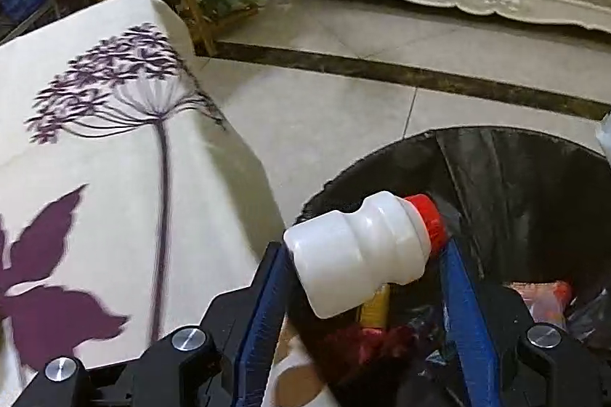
The red cap @ (425,207) is placed, relative to the trash bin @ (534,207), to the left in this shot.
To place the trash bin @ (534,207) at the white bottle, the robot would have to move it horizontally to the left in the image.
the trash bin @ (534,207) is the destination; in depth from the camera, the white bottle goes farther
Pushing the red cap @ (425,207) to the trash bin @ (534,207) moves it, in depth from the camera, farther
